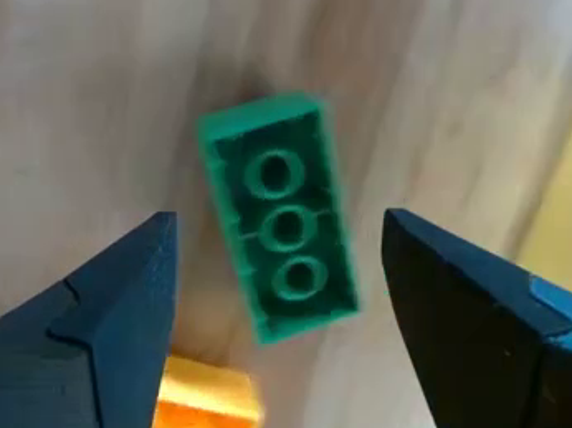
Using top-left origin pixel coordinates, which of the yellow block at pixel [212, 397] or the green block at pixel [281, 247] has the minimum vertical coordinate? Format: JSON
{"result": "the green block"}
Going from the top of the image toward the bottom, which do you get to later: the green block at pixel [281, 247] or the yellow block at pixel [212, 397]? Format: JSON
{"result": "the yellow block"}
